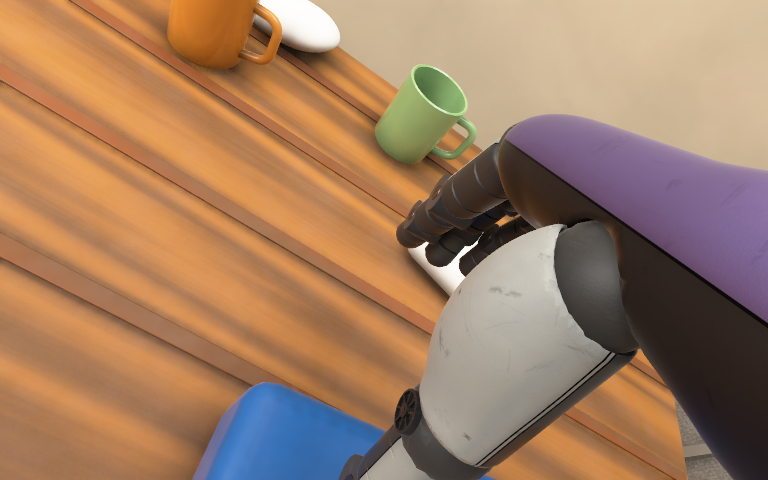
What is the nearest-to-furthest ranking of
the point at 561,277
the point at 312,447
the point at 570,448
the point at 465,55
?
the point at 561,277 → the point at 312,447 → the point at 570,448 → the point at 465,55

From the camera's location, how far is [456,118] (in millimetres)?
531

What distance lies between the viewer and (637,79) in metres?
0.829

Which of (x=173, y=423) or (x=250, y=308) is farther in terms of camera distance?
(x=250, y=308)

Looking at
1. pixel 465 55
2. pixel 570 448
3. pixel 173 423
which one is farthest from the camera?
pixel 465 55

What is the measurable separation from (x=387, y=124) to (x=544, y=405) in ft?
1.561

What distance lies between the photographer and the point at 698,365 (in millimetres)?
86

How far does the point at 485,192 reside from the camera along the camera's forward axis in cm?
23.5

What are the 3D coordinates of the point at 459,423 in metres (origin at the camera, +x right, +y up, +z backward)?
(0.025, -0.060, -0.144)

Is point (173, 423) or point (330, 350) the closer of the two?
point (173, 423)

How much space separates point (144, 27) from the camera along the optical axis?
486 mm

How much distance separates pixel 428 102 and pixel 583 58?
49.3 cm

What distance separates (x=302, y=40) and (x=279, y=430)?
479mm

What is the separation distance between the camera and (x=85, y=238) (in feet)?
1.132

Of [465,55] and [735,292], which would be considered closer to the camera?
[735,292]

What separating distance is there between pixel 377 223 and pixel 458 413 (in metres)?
0.377

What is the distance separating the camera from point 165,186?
401 mm

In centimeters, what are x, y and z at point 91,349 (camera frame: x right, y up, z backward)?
(-20.7, -7.7, -31.0)

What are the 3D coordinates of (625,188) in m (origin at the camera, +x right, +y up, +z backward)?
(0.065, 0.014, -0.118)

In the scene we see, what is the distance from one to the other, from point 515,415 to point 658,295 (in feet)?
0.194

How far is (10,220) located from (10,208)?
0.011 meters

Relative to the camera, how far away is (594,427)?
0.512 meters

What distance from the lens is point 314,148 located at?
0.516m
